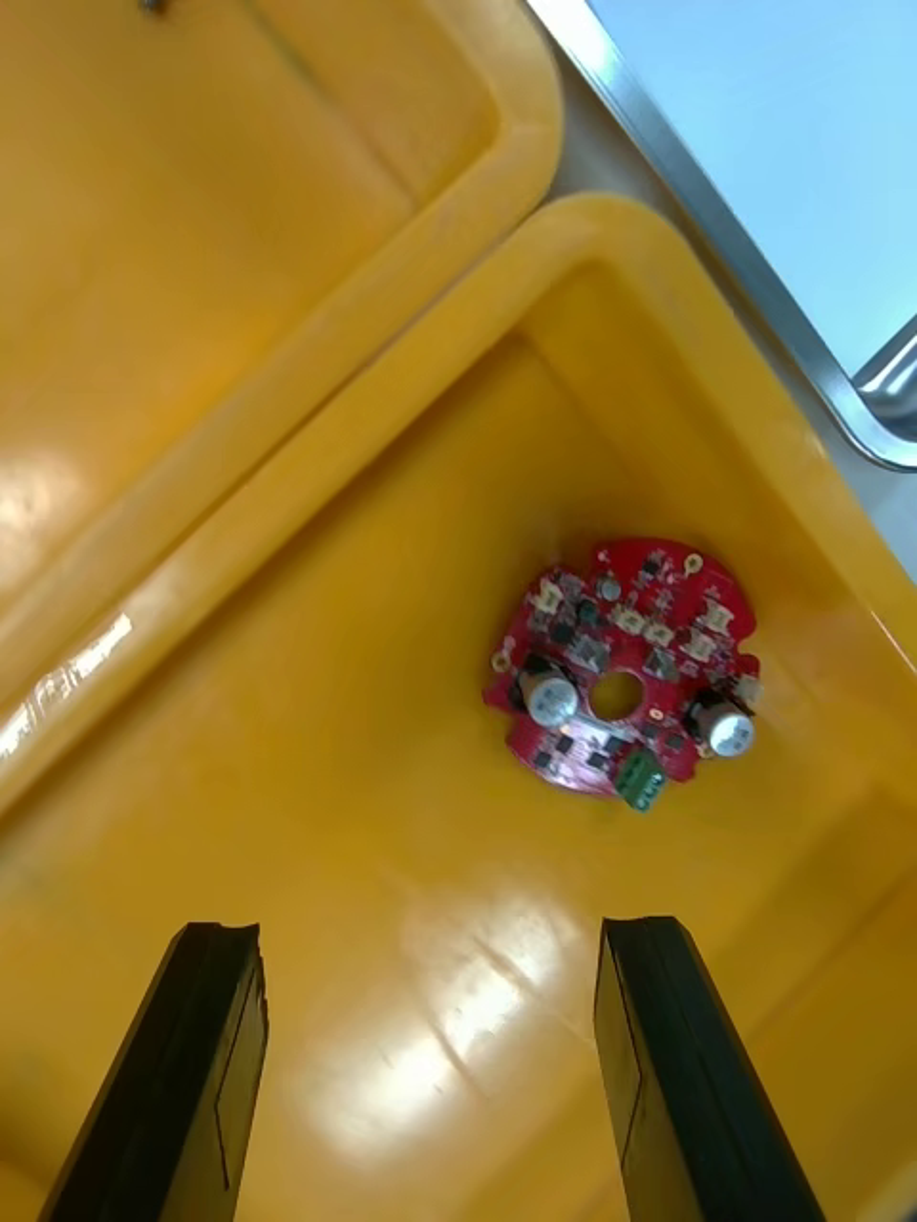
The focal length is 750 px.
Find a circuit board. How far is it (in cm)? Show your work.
Position in the image: (682, 625)
Edge pixels: (566, 788), (693, 550)
Span in pixels = √((693 - 566)² + (788 - 550)²) = 270 px
Physical span ≈ 9.0 cm
Depth = focal length × physical span / span in pixels = 750 × 9.0 / 270 = 25.0 cm
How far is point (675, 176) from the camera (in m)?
0.223
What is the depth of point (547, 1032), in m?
0.275
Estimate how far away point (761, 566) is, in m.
0.232
